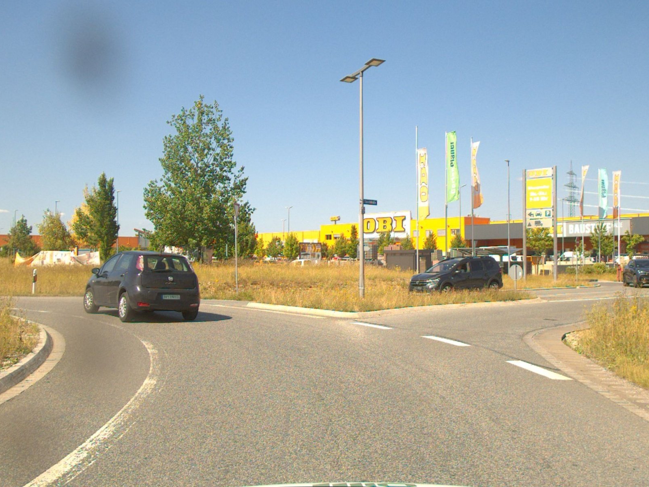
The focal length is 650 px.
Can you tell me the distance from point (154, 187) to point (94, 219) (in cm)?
1373

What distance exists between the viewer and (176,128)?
43302 mm

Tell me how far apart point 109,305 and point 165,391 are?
8588mm

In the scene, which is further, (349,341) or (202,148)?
(202,148)

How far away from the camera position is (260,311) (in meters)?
17.3

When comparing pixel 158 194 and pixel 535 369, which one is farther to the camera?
pixel 158 194

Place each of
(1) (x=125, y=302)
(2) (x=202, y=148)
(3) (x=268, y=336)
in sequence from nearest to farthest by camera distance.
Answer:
1. (3) (x=268, y=336)
2. (1) (x=125, y=302)
3. (2) (x=202, y=148)

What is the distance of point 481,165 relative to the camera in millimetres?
44348

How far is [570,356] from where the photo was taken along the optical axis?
32.0ft

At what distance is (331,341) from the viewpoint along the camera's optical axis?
11.0m

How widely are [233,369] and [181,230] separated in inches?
1318

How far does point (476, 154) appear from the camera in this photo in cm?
4486

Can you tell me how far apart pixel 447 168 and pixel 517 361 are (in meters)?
35.7

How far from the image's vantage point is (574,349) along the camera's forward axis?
34.5ft

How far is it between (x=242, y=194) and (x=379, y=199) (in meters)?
21.6

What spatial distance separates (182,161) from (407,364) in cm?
3498

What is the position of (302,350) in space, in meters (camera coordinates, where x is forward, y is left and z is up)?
(9.96, 0.33, -1.55)

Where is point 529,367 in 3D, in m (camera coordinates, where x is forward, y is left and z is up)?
(8.71, -2.73, -1.57)

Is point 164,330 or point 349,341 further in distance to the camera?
point 164,330

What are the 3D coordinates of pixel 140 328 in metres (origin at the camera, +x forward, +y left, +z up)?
(12.80, 3.57, -1.57)

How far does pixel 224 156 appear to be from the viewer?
41516 millimetres

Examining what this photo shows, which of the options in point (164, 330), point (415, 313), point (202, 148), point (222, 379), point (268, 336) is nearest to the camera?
point (222, 379)

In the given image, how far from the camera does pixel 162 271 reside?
1370 cm
